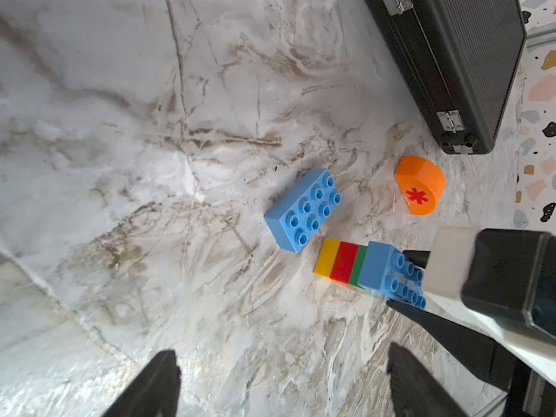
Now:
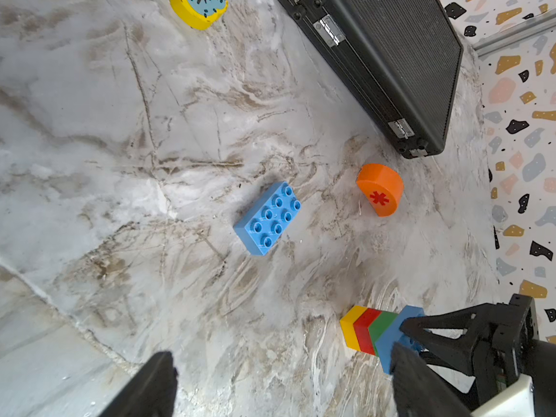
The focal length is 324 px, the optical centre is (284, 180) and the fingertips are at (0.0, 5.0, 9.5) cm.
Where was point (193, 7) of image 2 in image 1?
out of view
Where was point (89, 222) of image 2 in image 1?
[103, 199]
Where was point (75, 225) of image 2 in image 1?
[86, 202]
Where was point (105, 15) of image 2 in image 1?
out of view
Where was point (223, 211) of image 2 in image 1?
[255, 197]
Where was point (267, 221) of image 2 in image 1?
[304, 214]
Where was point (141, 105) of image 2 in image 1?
[174, 59]
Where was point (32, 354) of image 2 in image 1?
[26, 355]
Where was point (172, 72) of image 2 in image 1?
[213, 22]
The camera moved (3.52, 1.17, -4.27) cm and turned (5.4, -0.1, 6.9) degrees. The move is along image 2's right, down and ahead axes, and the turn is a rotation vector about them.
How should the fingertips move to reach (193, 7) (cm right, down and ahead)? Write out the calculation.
In image 1: out of view, so can't triangulate
Depth ≈ 27.3 cm
Right of the camera ≈ -7.7 cm
Down from the camera ≈ -13.6 cm
Offset = (right, down, depth) − fingertips = (-7.7, -13.6, 27.3) − (0.0, 5.0, 9.5) = (-7.7, -18.6, 17.8) cm
Between the fingers? no
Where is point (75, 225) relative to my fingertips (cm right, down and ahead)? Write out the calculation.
In image 1: (86, 202)
Lens distortion: small
Without the rotation = (86, 202) rotated by (-5.4, 0.1, -6.9) degrees = (90, 257)
Shift in y = 257 − 225 = 32 px
Pixels from centre = 257 − 180 = 77 px
Depth = (focal length × move down − pixels from centre × move ahead) ÷ shift = (324 × 1.17 − 77 × (-4.27)) ÷ 32 = (379.08 − (-328.79)) ÷ 32 = 707.87 ÷ 32 = 22.1 cm
Right of the camera ≈ -14.2 cm
Down from the camera ≈ 2.9 cm
Offset = (right, down, depth) − fingertips = (-14.2, 2.9, 22.1) − (0.0, 5.0, 9.5) = (-14.2, -2.1, 12.6) cm
Between the fingers? no
